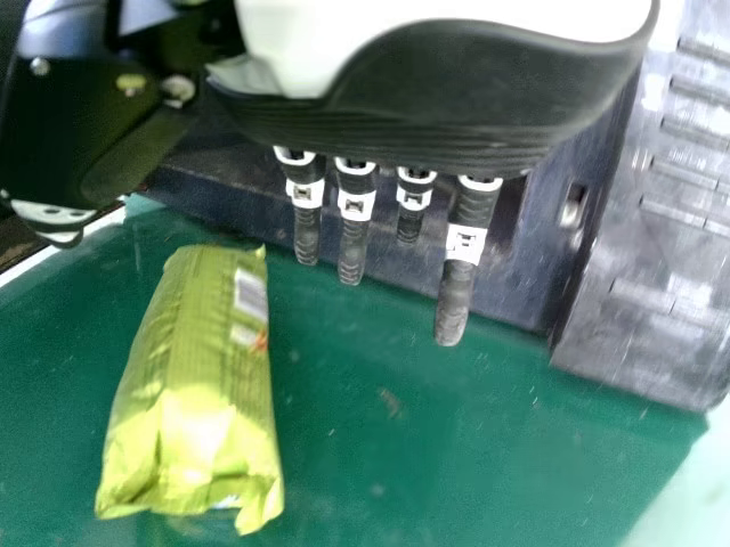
Estimate the distance from the camera to pixel (395,513). 148 mm
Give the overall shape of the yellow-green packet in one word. Oblong
So how far away from us is the biscuit packet at (194,393) in this picture? 115 mm
How far does pixel (650,408) lie from the point of view of this shot? 215 mm
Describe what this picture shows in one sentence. A black and white robotic hand with its fingers pointing down is beside a shiny yellow-green packet on a dark green surface, with dark plastic equipment behind.
Depth of pixel (130,405) from the viewer? 108 mm
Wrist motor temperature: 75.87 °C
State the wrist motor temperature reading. 75.87 °C
